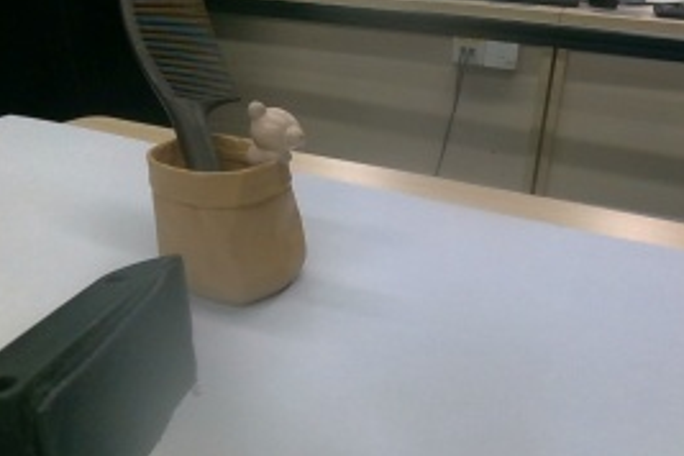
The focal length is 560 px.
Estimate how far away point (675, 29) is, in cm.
116.7
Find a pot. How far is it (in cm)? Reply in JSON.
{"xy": [229, 229], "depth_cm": 29.2}
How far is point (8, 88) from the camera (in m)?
1.081
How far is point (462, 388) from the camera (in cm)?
26.3
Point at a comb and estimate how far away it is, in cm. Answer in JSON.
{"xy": [175, 52], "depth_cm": 33.3}
